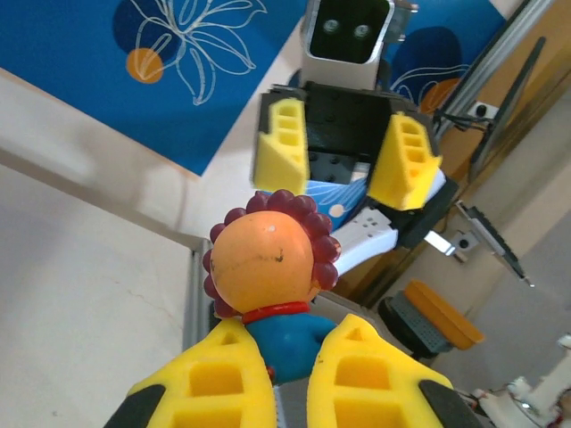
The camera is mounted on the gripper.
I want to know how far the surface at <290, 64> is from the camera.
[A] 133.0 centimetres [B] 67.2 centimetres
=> [B] 67.2 centimetres
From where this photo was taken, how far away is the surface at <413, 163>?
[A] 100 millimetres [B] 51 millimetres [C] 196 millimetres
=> [C] 196 millimetres
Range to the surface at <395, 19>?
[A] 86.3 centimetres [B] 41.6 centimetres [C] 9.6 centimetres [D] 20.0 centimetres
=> [D] 20.0 centimetres
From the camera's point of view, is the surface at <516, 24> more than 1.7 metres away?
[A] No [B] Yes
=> [A] No
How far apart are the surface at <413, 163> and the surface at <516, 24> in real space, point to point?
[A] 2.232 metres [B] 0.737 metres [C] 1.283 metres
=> [B] 0.737 metres
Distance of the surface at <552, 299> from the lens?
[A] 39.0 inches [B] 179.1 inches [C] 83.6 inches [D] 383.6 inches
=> [C] 83.6 inches
